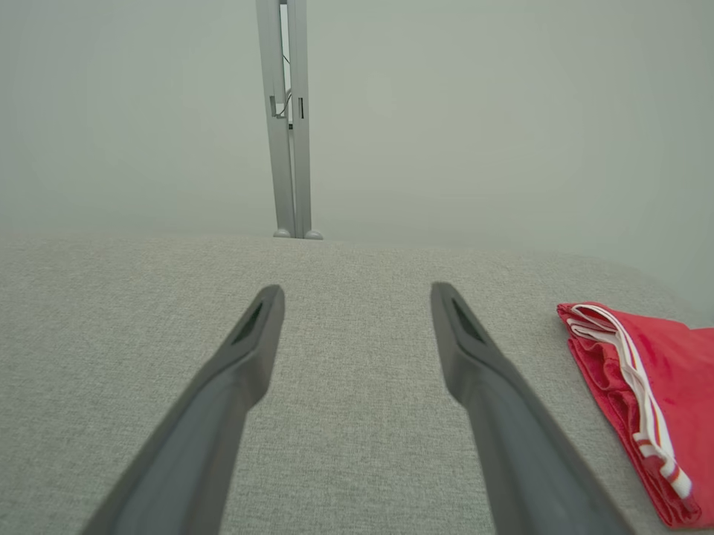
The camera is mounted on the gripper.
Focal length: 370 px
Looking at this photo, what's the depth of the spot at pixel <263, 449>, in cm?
Close to 22.4 centimeters.

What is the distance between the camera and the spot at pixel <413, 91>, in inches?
Its depth is about 25.1 inches.

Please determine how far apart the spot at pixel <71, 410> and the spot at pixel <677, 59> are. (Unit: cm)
approx 90.0 centimeters

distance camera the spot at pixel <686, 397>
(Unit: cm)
Approximately 25.2 centimeters.

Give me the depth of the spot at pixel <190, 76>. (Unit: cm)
The spot at pixel <190, 76> sits about 64.8 centimeters away.

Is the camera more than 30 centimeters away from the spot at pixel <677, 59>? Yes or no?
Yes.

